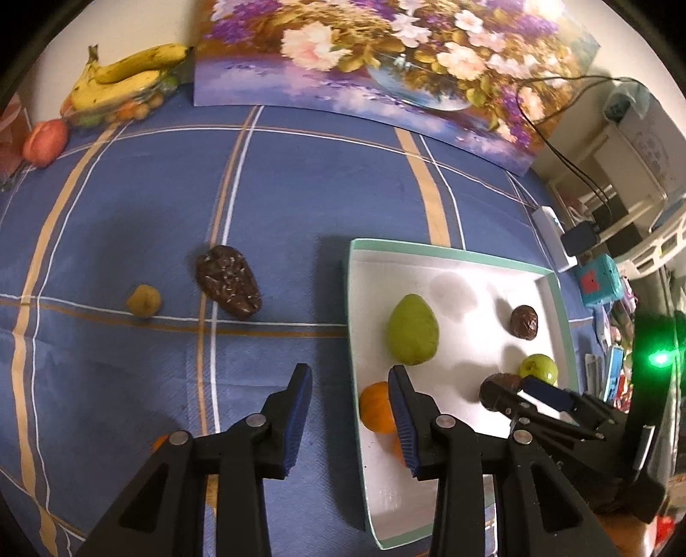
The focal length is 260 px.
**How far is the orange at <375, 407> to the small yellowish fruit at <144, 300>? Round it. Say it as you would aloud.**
eighteen centimetres

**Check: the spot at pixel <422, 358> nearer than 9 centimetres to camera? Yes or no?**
no

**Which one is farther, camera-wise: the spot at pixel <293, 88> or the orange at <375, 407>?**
the spot at pixel <293, 88>

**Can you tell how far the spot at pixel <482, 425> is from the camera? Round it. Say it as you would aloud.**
twenty centimetres

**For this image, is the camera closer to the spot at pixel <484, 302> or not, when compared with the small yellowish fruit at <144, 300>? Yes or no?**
no

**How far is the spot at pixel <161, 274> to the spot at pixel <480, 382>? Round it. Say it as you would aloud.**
twenty-nine centimetres

